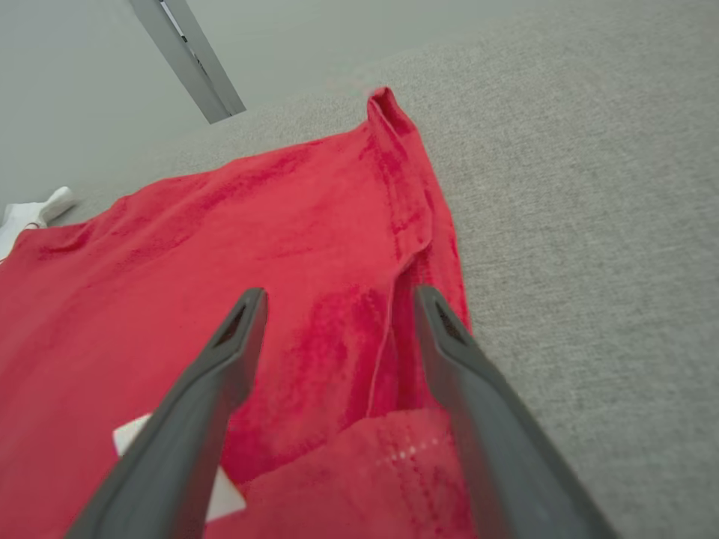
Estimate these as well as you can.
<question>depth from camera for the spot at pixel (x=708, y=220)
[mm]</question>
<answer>About 122 millimeters.</answer>
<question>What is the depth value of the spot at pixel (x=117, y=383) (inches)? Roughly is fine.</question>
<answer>About 6 inches.</answer>
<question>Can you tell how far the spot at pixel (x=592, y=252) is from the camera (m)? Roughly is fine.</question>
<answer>About 0.13 meters.</answer>
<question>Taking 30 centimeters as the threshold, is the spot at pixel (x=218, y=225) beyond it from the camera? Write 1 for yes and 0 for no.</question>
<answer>0</answer>
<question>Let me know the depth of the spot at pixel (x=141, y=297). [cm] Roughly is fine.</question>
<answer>About 17 centimeters.</answer>
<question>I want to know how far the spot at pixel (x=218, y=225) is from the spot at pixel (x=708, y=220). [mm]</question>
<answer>About 192 millimeters.</answer>
